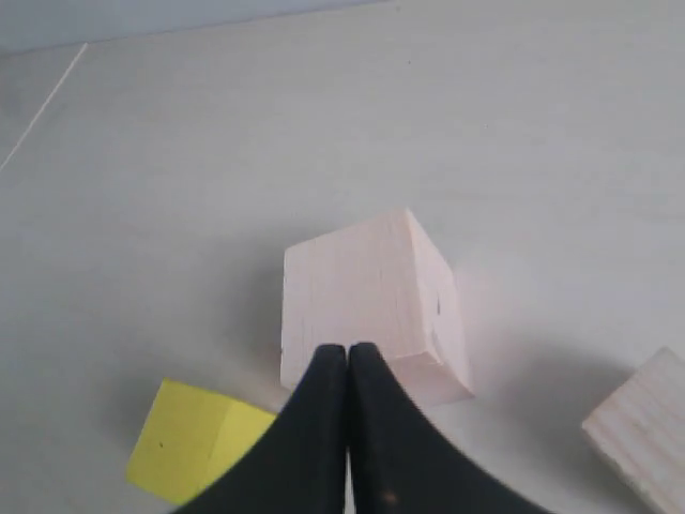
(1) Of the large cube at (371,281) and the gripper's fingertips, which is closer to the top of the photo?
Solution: The large cube at (371,281)
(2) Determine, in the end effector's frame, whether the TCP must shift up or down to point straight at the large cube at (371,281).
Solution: Down
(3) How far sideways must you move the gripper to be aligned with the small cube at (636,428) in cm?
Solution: Right: 11.8 cm
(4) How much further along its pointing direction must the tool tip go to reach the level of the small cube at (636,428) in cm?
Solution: 7.1 cm
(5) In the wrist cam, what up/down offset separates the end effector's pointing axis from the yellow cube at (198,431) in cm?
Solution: Down: 13.9 cm
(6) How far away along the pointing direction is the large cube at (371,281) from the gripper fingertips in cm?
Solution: 14.7 cm
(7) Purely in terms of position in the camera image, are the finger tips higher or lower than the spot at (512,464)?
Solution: Higher
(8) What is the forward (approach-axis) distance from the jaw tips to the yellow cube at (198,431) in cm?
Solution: 14.9 cm
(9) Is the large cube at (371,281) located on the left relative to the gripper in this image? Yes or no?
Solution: No
